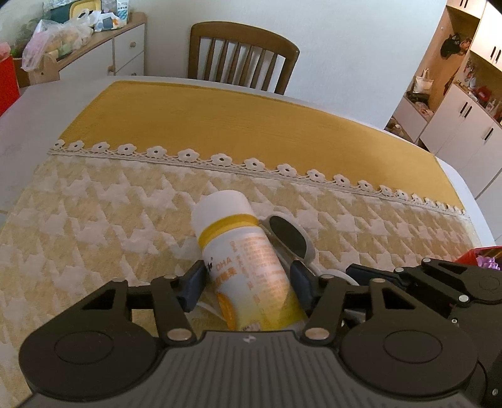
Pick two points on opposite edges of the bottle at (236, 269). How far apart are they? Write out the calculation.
Physical span ≈ 3.9 cm
Edges: (212, 281), (274, 251)
Apparent span = √((274 − 212)² + (281 − 251)²) = 69 px
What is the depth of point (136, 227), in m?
0.17
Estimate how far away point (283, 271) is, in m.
0.12
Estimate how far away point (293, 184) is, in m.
0.24
